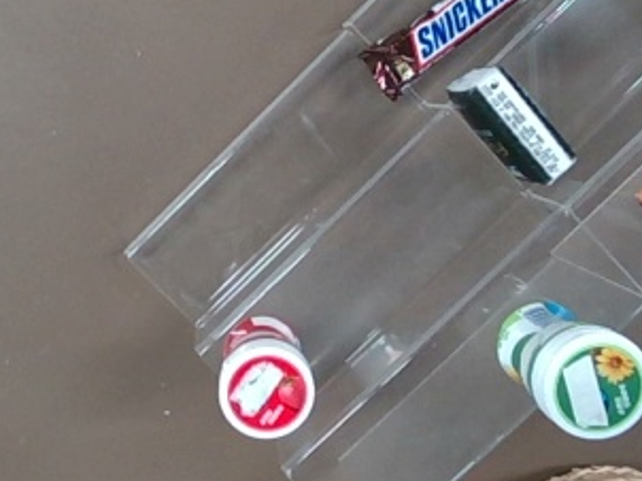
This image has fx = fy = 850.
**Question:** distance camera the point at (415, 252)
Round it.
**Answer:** 25 in.

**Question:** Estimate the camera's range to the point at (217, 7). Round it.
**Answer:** 24 in.

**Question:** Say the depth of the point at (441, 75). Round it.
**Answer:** 23 in.

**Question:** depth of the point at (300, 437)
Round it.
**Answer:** 24 in.

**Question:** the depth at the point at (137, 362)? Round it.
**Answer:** 25 in.

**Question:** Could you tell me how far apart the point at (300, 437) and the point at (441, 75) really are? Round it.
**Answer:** 11 in.

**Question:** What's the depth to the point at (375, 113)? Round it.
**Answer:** 24 in.

